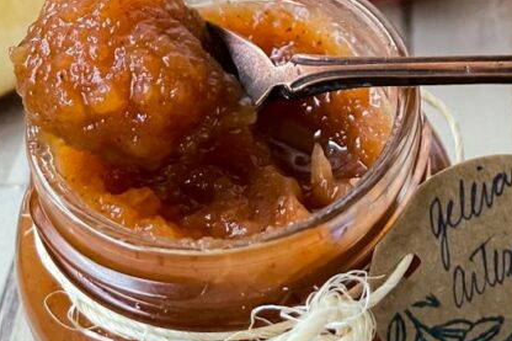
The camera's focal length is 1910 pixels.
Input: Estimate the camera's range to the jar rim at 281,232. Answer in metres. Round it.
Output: 0.29
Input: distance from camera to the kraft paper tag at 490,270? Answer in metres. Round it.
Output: 0.30
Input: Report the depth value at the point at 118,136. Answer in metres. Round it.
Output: 0.30
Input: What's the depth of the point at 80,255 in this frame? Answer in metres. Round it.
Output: 0.30
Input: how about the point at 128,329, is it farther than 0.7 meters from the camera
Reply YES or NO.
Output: NO
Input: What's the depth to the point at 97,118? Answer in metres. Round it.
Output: 0.30
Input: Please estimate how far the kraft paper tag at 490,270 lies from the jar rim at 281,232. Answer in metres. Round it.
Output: 0.04
